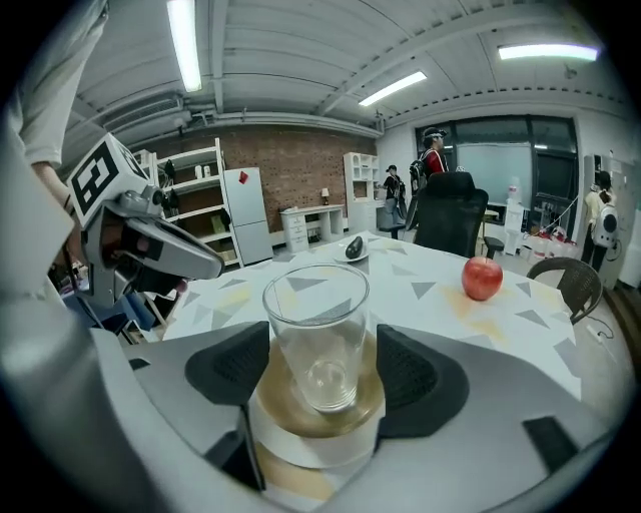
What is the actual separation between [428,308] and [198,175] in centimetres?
264.2

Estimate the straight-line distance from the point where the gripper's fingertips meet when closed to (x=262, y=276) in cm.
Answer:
32.8

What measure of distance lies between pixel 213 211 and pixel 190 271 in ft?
9.485

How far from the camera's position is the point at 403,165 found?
3.272m

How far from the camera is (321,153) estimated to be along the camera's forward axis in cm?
306.7

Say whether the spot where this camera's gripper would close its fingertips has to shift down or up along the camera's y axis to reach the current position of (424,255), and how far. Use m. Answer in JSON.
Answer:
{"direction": "up", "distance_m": 0.037}

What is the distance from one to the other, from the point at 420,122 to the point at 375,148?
1425mm

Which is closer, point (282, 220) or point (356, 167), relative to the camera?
point (282, 220)

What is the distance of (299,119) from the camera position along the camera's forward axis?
235.8 cm

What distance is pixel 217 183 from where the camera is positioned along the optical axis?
6.740ft

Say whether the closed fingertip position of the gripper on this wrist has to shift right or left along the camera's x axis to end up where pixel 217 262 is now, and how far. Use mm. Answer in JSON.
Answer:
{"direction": "left", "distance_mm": 100}

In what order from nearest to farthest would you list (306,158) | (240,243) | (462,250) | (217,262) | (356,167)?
(217,262) → (462,250) → (240,243) → (306,158) → (356,167)

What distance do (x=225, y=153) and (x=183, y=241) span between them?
10.344 ft

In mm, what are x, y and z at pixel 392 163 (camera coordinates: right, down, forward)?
(1829, -2291, 3491)

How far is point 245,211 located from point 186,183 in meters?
0.950

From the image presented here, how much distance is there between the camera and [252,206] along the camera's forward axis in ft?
7.049

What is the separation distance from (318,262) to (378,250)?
0.198 metres

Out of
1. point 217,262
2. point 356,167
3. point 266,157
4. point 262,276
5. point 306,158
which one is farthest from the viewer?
point 356,167

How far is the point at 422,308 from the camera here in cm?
22.3

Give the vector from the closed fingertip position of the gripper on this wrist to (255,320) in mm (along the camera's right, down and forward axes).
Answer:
(-109, 68, 131)

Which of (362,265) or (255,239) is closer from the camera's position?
(362,265)

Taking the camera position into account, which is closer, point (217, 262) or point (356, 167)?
point (217, 262)

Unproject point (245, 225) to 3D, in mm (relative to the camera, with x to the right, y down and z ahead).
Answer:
(-1181, -379, 2172)

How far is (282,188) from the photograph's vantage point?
9.480ft

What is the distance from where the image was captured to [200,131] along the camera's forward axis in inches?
72.34

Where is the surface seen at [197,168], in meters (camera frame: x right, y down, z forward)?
(-1.734, -1.135, 1.603)

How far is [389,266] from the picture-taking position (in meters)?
0.377
